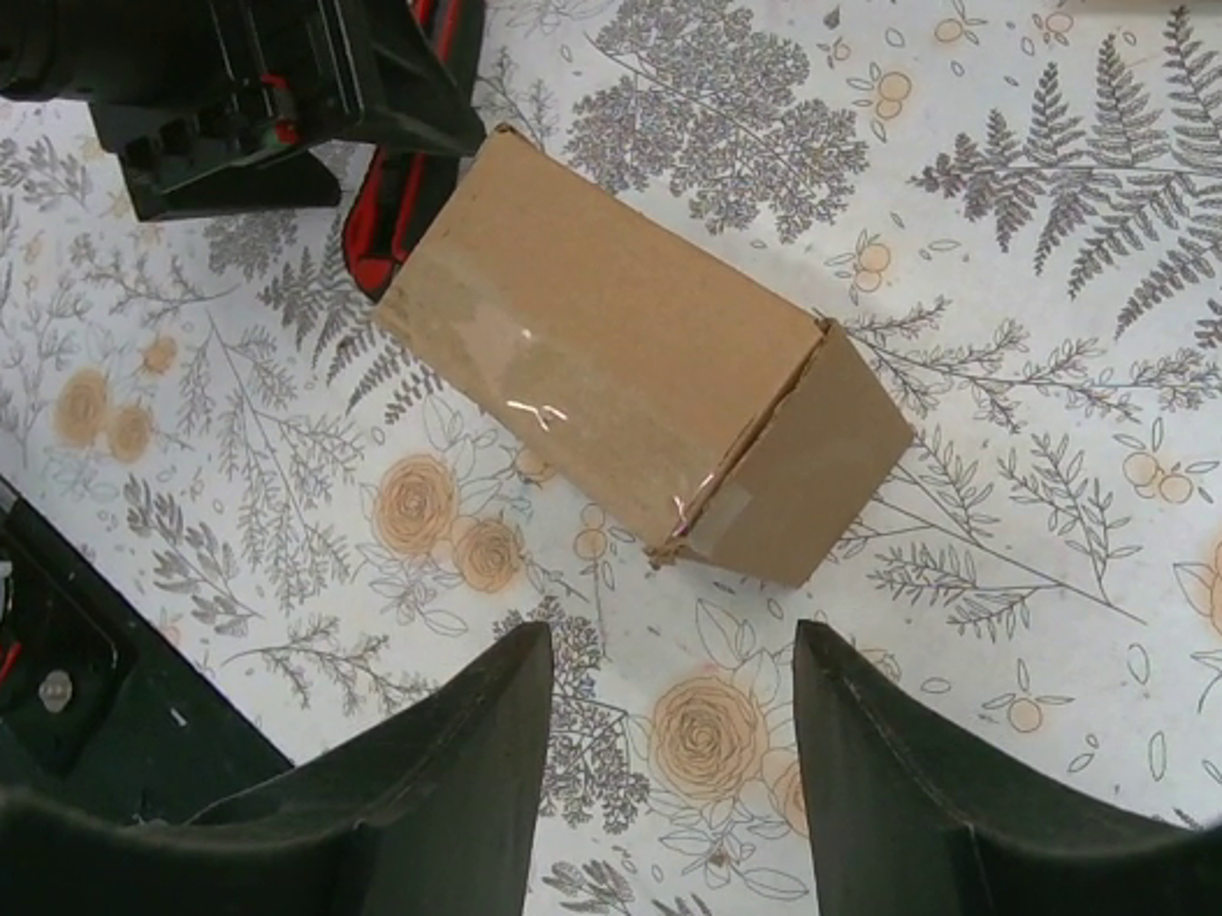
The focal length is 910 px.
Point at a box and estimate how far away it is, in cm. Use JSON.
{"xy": [713, 411], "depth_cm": 19.7}
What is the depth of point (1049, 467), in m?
0.265
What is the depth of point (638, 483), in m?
0.201
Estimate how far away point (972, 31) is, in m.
0.293
